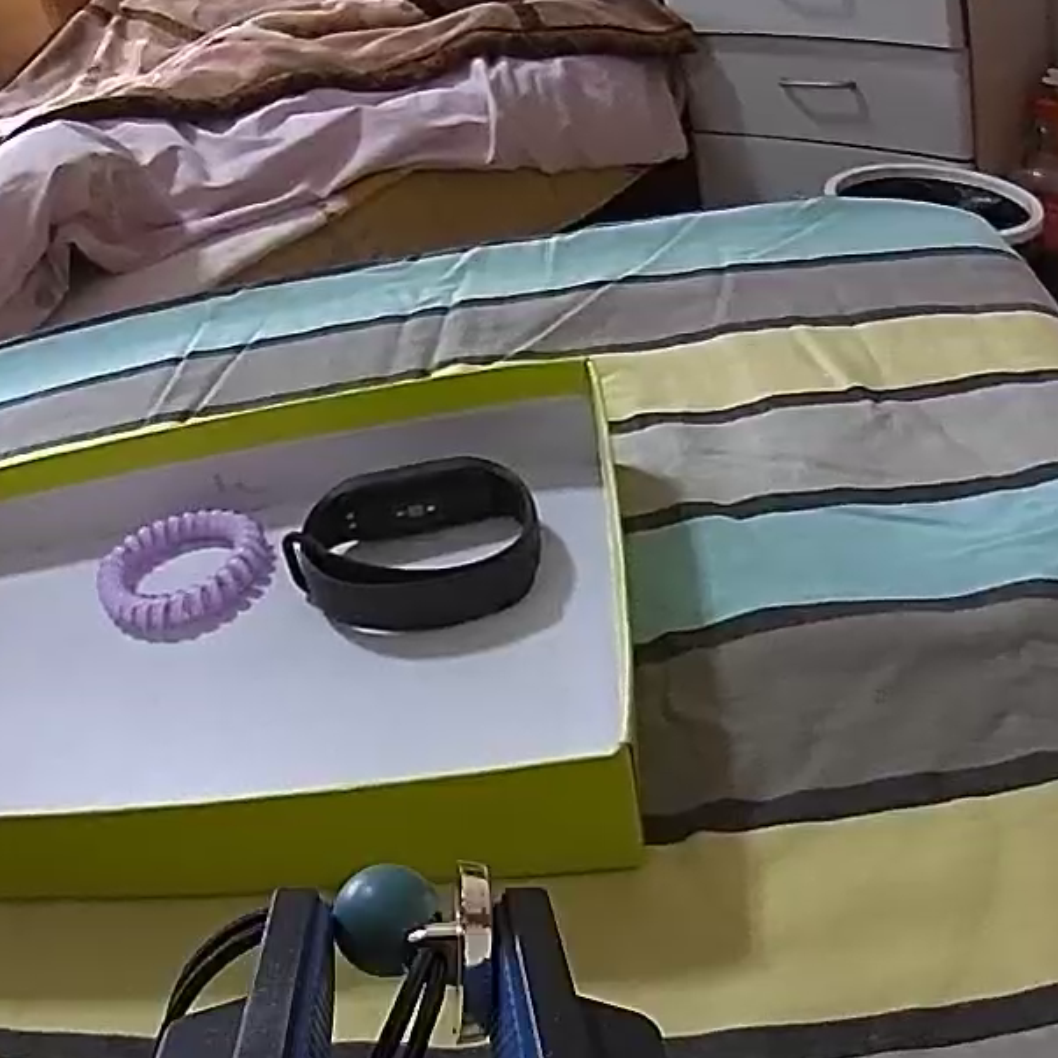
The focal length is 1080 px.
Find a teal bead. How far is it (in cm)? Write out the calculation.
Location: (383, 904)
Edge pixels: (352, 962), (410, 870)
Size in pixels = sqrt((410 - 352)^2 + (962 - 870)^2) = 109 px
True size ≈ 1.3 cm
Distance from the camera = focal length * true size / size in pixels = 1080 * 1.3 / 109 = 12.9 cm
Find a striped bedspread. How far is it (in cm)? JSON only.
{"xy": [1016, 872], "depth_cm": 17.7}
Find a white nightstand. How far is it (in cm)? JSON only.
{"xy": [860, 34], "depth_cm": 99.2}
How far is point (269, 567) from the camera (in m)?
0.304
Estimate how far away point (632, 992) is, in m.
0.185
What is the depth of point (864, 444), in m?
0.285
